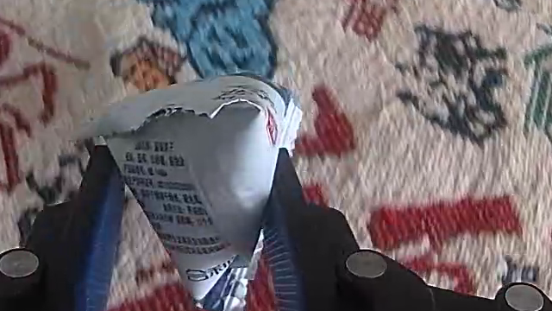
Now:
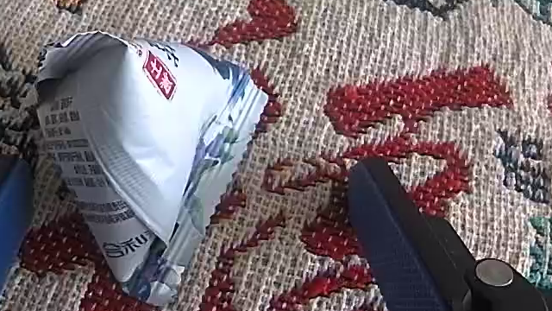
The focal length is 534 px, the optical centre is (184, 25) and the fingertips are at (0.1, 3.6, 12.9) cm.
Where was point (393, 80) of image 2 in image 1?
[428, 204]
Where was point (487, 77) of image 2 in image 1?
[506, 206]
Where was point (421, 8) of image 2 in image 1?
[462, 134]
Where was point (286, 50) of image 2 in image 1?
[342, 168]
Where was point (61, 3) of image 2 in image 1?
[146, 93]
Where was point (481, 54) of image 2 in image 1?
[505, 185]
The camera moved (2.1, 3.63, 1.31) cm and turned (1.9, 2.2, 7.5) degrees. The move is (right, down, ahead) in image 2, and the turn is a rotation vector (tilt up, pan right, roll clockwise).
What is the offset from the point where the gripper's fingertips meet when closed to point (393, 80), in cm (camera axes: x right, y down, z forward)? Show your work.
Match in image 1: (428, 204)
Lens distortion: too large to triangulate
Estimated depth ≈ 13.7 cm
Right of the camera ≈ 5.7 cm
Down from the camera ≈ 1.5 cm
From the fingertips = (right, down, depth) - fingertips = (5.7, 1.5, 13.7) - (0.1, 3.6, 12.9) = (5.6, -2.1, 0.8) cm
Would closing now pinch that exact spot? no
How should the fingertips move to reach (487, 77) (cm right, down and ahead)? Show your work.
Match in image 1: (506, 206)
Lens distortion: too large to triangulate
Estimated depth ≈ 13.7 cm
Right of the camera ≈ 8.8 cm
Down from the camera ≈ 1.5 cm
From the fingertips = (right, down, depth) - fingertips = (8.8, 1.5, 13.7) - (0.1, 3.6, 12.9) = (8.7, -2.1, 0.8) cm
Would closing now pinch that exact spot? no
